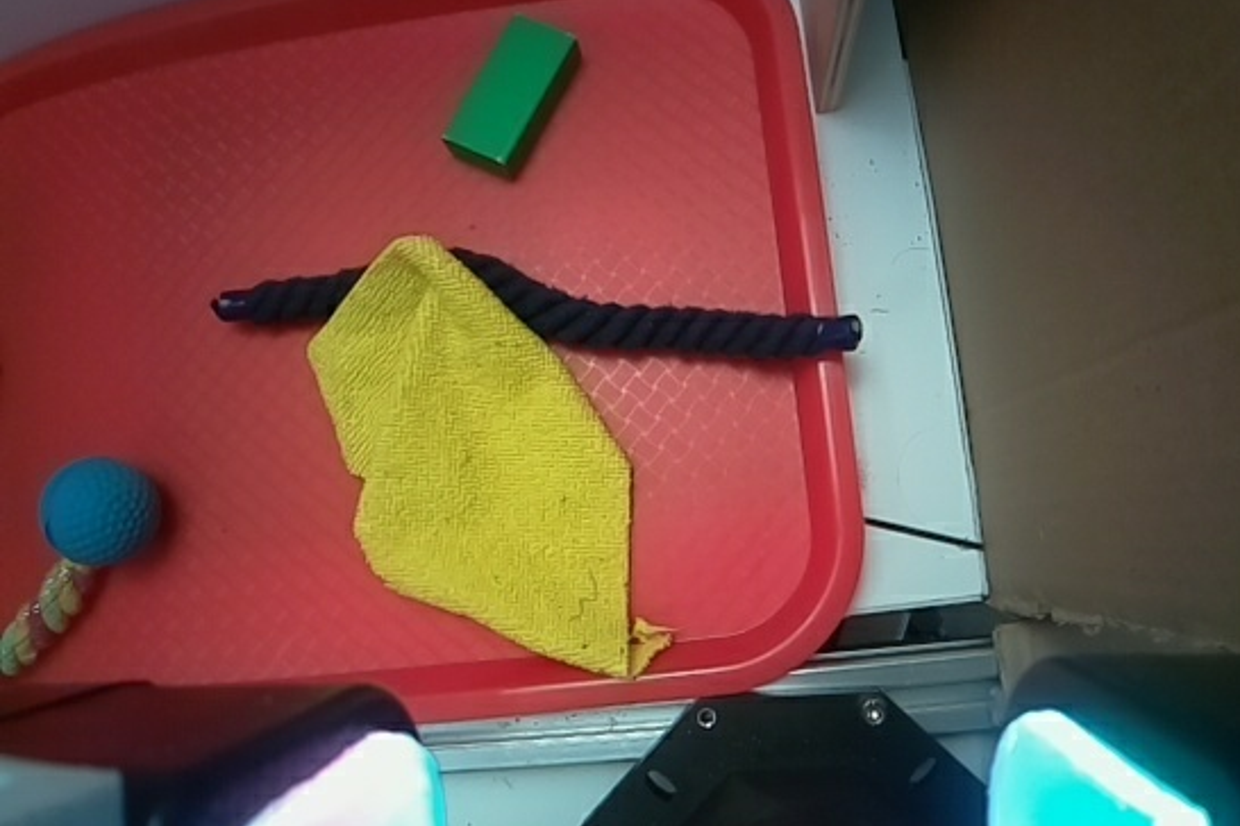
- the blue ball - width: 4.3 cm.
- camera range to the blue ball: 27.9 cm.
